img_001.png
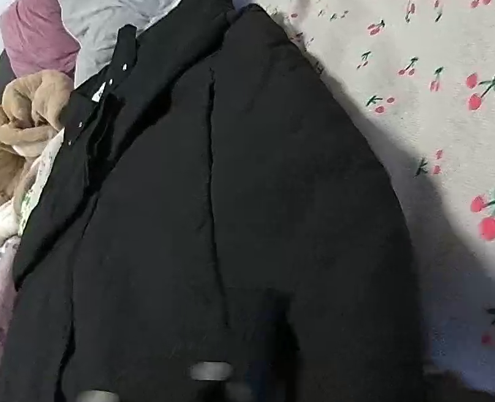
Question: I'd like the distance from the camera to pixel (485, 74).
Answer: around 9.8 cm

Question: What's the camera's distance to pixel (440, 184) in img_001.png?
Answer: around 11.0 cm

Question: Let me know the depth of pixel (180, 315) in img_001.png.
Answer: around 17.7 cm

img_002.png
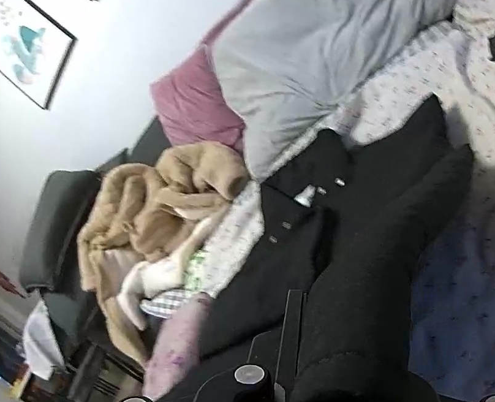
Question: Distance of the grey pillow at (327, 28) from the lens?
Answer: around 101.1 cm

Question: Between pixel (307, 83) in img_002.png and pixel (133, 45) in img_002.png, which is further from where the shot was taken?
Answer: pixel (133, 45) in img_002.png

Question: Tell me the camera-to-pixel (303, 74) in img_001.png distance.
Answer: around 20.1 cm

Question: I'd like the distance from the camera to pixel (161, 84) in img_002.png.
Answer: around 153.0 cm

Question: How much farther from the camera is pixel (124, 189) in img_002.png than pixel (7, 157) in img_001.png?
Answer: 34.9 cm

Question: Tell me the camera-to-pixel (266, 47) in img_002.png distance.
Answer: around 112.4 cm

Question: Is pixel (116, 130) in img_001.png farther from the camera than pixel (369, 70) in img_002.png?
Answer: nope

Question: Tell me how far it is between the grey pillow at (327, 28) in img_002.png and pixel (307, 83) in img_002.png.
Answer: around 17.8 cm

